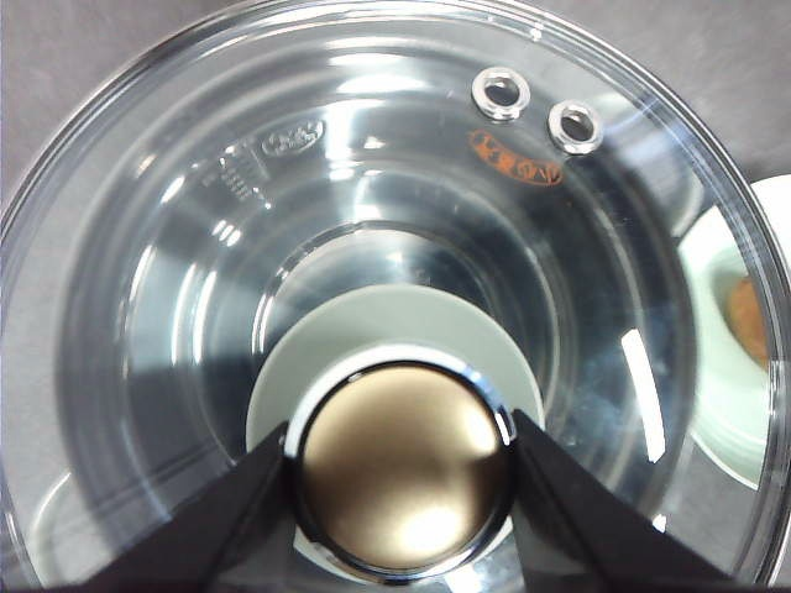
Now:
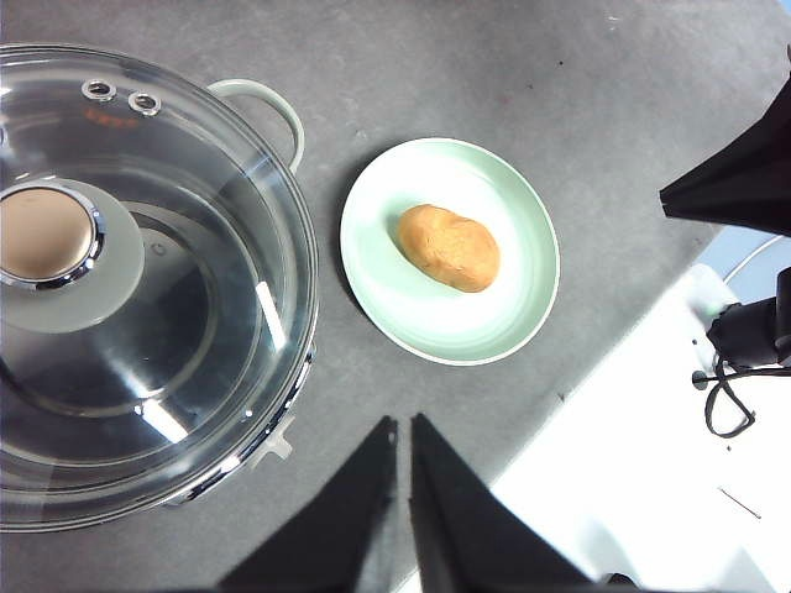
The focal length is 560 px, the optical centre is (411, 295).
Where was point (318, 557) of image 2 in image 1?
on the gripper
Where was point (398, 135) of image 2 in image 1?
[757, 157]
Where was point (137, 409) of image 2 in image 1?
hidden
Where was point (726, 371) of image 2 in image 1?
out of view
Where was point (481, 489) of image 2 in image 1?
on the gripper
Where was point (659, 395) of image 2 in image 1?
out of view
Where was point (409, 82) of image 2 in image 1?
[787, 84]
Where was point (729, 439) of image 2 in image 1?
out of view
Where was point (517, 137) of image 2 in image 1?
out of view
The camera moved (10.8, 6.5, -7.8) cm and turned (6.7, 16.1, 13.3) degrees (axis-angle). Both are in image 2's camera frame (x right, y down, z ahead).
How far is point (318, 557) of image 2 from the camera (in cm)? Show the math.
Same point in image 1: it moves with the camera, so can't triangulate
Depth by eye ≈ 6.0 cm
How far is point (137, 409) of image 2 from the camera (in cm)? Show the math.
Same point in image 1: hidden, so can't triangulate
Depth by eye ≈ 35.8 cm
